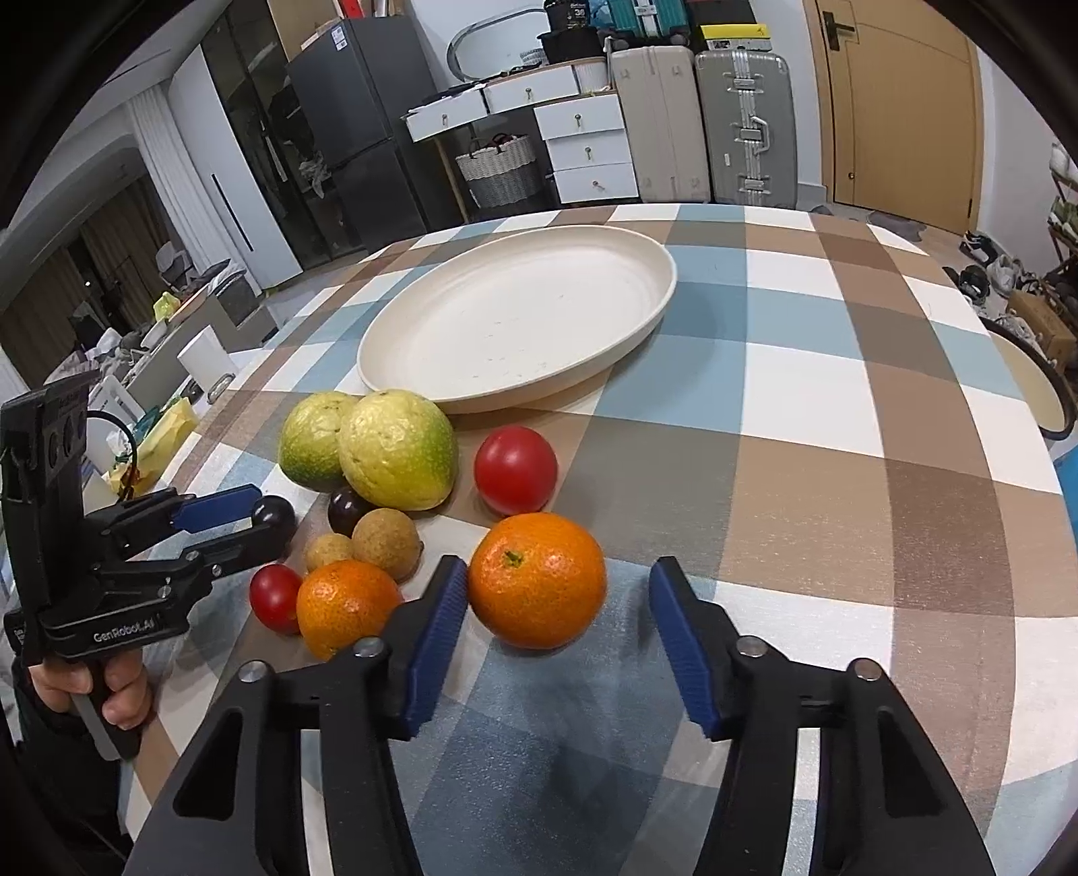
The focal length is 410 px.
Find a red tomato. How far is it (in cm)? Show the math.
Pixel: (514, 460)
Edges: (474, 475), (557, 464)
Span in pixels = √((557 - 474)² + (475 - 464)²) = 84 px
Actual span ≈ 2.9 cm
Distance = focal length × actual span / span in pixels = 410 × 2.9 / 84 = 14.2 cm
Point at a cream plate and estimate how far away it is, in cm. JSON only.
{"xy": [525, 315], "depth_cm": 24.5}
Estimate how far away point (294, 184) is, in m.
1.72
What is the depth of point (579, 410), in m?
0.19
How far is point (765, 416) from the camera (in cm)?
15.9
